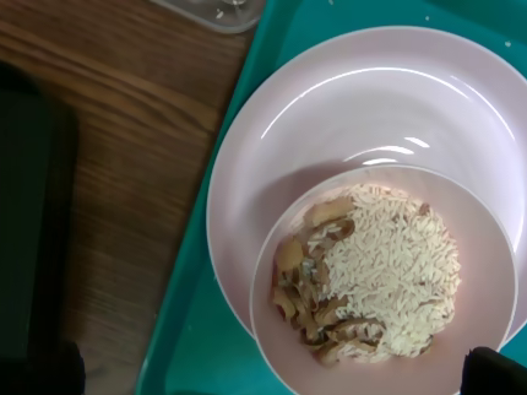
Q1. So if I just push forward from here, do I pass within 3.4cm of the white plate at <402, 96>?
A: No B: Yes
A1. A

Q2. displacement to the white bowl at <389, 390>, fingertip origin, gripper axes
A: right: 5.8cm / up: 9.2cm / forward: 7.1cm B: left: 5.8cm / down: 9.2cm / forward: 7.1cm C: left: 5.8cm / up: 9.2cm / forward: 7.1cm D: right: 5.8cm / down: 9.2cm / forward: 7.1cm
A2. D

Q3. Figure out whether the rice at <394, 265> lies left or right of the hand.
A: right B: left
A3. A

Q4. In gripper-forward terms, how far away is the white plate at <402, 96> from the tips?
A: 9.2cm B: 14.1cm C: 6.0cm D: 3.9cm
A4. B

